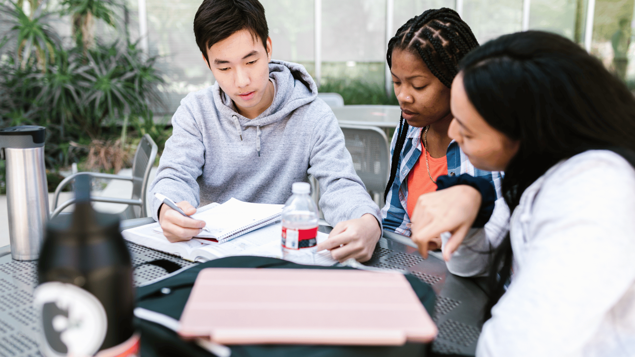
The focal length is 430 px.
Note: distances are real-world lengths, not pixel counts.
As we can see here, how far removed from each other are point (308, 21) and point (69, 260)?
578cm

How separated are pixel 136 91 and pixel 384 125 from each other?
3.02 metres

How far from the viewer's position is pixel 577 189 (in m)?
0.58

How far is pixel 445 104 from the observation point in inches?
52.7

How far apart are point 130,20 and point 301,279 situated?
5.51 metres

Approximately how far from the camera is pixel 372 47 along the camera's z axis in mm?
6094

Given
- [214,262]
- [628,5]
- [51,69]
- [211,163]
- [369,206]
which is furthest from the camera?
[628,5]

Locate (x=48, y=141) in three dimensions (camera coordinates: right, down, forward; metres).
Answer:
(-2.82, -0.39, 4.53)

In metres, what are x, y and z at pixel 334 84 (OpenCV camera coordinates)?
(0.24, -1.28, 5.91)

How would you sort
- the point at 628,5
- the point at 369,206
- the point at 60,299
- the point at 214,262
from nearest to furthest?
1. the point at 60,299
2. the point at 214,262
3. the point at 369,206
4. the point at 628,5

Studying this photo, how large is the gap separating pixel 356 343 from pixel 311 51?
5.69 m

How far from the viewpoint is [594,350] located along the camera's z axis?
23.8 inches

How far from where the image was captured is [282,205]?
136cm

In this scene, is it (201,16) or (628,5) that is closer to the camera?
(201,16)

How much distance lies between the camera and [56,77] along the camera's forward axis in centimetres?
411

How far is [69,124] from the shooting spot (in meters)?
4.49

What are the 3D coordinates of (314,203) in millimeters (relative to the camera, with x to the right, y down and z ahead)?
(-9, 63, 1071)

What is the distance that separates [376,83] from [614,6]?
390cm

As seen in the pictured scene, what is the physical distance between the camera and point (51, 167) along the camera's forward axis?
14.5 ft

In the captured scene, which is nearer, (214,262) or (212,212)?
(214,262)

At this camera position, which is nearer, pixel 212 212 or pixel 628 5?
pixel 212 212

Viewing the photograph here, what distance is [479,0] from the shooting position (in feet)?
20.7

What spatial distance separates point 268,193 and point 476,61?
1041mm
